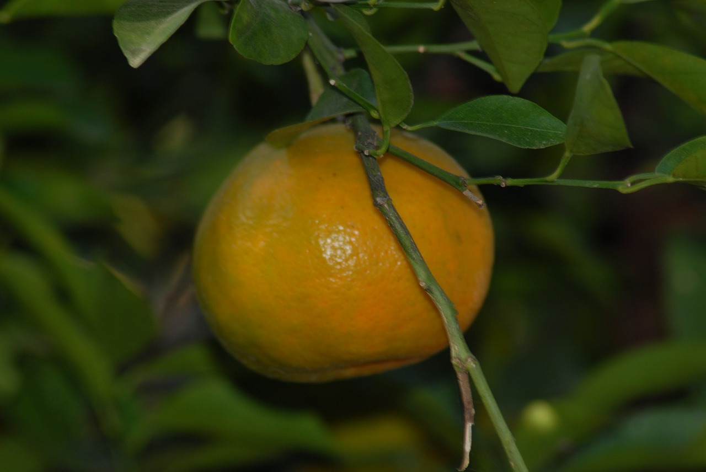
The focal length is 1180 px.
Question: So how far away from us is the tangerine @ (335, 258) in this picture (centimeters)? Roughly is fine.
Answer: 28

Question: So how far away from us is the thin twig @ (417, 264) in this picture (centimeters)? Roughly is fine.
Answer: 25

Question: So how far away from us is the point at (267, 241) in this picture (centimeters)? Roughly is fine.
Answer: 29

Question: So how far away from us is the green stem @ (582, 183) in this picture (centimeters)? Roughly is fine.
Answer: 26

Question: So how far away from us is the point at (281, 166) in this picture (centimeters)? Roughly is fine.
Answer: 30

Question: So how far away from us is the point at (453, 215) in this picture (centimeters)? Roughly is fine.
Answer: 29

